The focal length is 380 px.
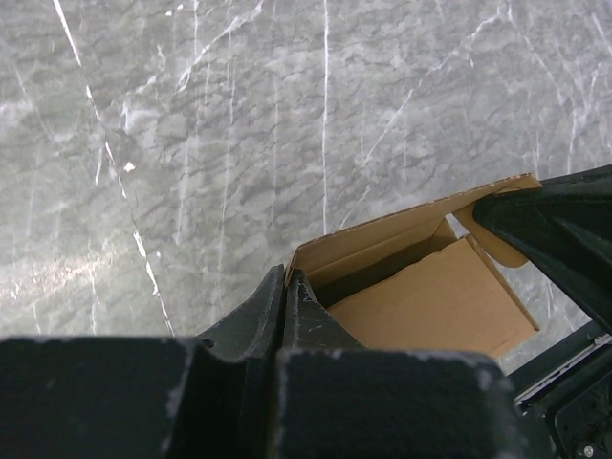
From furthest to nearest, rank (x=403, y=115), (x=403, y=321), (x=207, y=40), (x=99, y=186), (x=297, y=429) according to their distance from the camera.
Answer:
(x=403, y=115), (x=207, y=40), (x=99, y=186), (x=403, y=321), (x=297, y=429)

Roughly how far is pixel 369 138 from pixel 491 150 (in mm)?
132

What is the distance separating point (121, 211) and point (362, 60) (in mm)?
231

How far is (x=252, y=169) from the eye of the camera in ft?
0.90

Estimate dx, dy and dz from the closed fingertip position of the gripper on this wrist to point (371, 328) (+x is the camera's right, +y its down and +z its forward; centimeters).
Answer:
(3.9, 3.0, 3.5)

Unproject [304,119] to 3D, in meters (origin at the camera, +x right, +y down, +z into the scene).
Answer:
(0.000, -0.089, 0.295)

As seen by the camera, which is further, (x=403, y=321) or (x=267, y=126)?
(x=267, y=126)

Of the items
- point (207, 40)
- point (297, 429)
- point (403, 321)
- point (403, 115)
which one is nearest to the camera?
point (297, 429)

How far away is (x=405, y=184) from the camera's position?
317mm

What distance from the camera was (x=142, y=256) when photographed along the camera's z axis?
241mm

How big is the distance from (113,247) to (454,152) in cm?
29.0

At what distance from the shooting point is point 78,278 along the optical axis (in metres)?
0.23

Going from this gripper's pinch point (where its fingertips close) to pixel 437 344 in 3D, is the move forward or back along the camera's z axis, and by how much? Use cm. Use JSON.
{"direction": "forward", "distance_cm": 3.4}

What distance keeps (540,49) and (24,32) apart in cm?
47.4

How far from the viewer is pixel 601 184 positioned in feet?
0.45

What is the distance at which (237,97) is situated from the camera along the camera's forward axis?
0.28 m

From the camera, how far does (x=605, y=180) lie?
0.453 ft

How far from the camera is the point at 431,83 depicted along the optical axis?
344 millimetres

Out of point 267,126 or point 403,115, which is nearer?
point 267,126

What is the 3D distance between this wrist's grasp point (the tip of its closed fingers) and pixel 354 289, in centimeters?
6.9

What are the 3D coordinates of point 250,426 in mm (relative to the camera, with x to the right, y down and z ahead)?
(-9, 33, 62)

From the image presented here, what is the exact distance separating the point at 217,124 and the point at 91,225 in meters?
0.11

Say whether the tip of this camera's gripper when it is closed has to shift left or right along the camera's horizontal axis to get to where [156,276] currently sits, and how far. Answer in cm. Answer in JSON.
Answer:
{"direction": "left", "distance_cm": 9.0}

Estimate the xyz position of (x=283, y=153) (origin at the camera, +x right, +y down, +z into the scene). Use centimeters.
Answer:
(-1.6, -5.9, 28.4)

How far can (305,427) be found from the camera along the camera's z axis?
29 mm

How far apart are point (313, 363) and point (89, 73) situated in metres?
0.28

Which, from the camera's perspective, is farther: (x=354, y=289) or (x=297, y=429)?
(x=354, y=289)
